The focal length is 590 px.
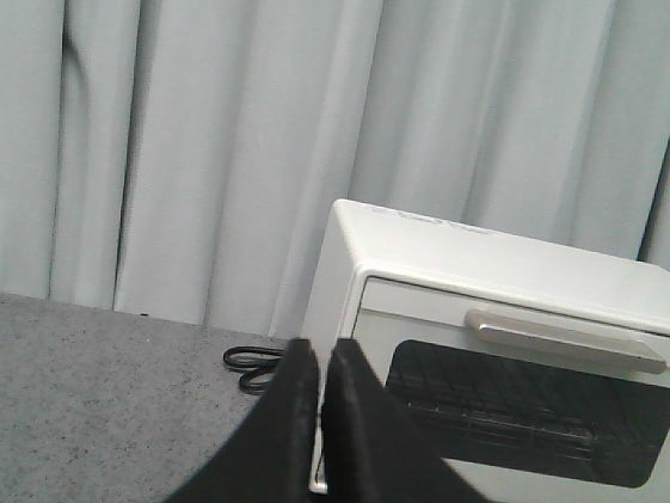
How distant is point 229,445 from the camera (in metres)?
0.077

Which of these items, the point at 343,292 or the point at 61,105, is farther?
the point at 61,105

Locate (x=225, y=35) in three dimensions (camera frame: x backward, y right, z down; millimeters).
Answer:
(-614, -117, -230)

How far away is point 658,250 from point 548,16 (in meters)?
0.320

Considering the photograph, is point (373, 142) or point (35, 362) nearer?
point (35, 362)

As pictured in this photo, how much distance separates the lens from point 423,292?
16.09 inches

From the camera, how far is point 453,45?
63.9 centimetres

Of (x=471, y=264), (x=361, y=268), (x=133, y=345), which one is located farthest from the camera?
(x=133, y=345)

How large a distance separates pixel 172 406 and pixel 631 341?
0.382 metres

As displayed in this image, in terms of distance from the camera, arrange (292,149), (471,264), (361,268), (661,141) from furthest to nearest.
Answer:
(661,141), (292,149), (471,264), (361,268)

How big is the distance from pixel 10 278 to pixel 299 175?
345 millimetres

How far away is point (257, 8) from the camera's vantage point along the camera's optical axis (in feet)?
2.050

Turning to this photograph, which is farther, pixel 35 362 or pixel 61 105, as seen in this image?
pixel 61 105

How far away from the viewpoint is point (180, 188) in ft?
2.144

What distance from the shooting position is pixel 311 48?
0.639m

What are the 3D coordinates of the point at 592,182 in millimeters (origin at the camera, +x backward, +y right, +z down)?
(-724, 314, -85)

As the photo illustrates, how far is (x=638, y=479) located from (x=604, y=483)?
0.090ft

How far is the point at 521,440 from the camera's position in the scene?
0.465 metres

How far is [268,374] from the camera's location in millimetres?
624

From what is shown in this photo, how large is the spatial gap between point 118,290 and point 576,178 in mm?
555

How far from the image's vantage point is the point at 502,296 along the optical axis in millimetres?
412

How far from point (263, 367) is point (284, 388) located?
21.54 inches

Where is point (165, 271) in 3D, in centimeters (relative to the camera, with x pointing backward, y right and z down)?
(-68.0, -19.6, 2.3)
